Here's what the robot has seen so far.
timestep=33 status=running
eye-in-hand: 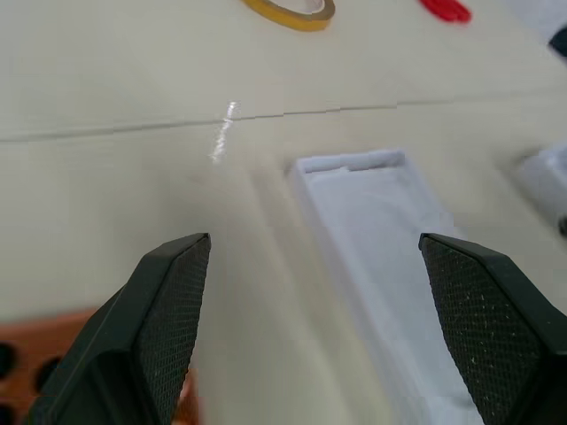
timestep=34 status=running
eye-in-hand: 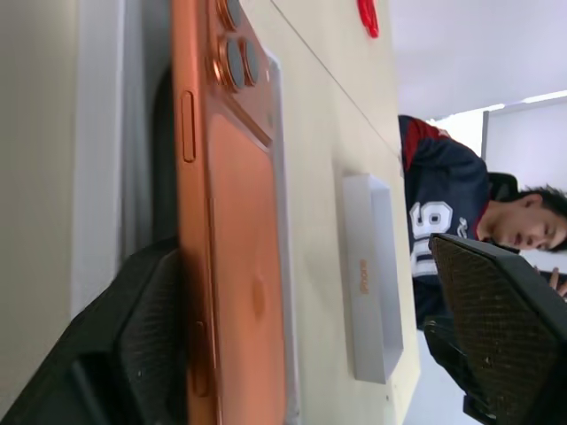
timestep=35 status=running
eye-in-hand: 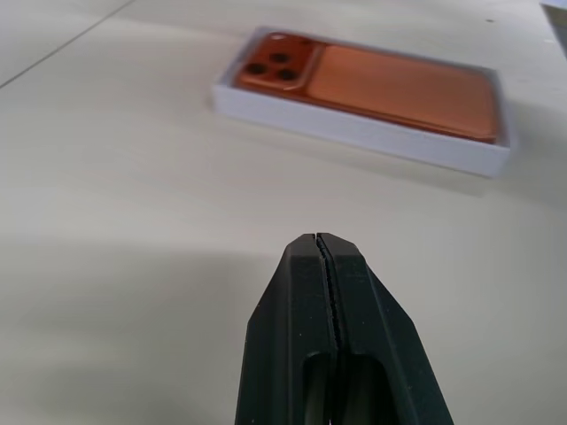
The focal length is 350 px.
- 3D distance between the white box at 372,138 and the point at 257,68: 8 centimeters
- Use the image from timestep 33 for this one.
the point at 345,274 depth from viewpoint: 20 centimeters
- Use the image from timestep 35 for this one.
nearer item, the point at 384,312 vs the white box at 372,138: The point at 384,312
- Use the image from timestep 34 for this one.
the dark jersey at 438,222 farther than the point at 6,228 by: 95 centimeters
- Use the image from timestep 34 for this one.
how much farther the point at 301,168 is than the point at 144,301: 18 centimeters
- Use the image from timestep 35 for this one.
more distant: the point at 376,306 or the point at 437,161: The point at 437,161
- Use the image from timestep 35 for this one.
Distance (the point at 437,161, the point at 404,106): 4 centimeters
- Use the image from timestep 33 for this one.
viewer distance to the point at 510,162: 34 centimeters
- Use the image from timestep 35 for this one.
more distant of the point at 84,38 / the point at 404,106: The point at 84,38
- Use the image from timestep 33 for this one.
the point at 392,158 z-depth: 27 centimeters
